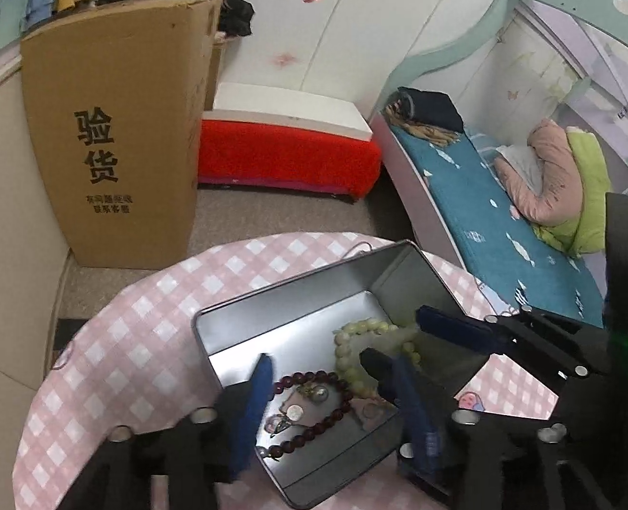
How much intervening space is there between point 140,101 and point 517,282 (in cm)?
117.0

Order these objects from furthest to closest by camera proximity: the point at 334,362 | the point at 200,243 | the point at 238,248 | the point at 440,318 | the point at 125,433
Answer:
the point at 200,243
the point at 238,248
the point at 334,362
the point at 440,318
the point at 125,433

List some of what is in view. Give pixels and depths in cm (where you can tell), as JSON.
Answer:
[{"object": "dark red bead bracelet", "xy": [331, 415]}, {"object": "round pink checked table", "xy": [110, 348], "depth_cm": 15.3}]

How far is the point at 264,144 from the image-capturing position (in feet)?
3.45

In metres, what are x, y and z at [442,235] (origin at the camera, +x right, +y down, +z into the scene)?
(0.414, -0.070, 0.898)

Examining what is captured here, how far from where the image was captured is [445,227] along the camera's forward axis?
35.01 inches

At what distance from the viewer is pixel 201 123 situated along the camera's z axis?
872 millimetres

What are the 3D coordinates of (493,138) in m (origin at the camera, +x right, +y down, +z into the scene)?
(1.062, -0.746, 1.470)

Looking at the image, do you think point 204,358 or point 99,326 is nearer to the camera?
point 204,358

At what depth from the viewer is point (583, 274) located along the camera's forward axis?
1.10 metres

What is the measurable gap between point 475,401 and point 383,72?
4.686 ft

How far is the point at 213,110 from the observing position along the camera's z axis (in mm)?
942

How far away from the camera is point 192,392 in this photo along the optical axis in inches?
6.12

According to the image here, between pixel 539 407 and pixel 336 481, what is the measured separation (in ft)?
0.86

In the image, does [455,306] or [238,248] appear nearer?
[455,306]

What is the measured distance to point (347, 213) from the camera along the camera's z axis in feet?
4.55

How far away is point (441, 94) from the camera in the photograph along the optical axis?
118.5 cm

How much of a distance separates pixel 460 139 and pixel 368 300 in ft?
5.08
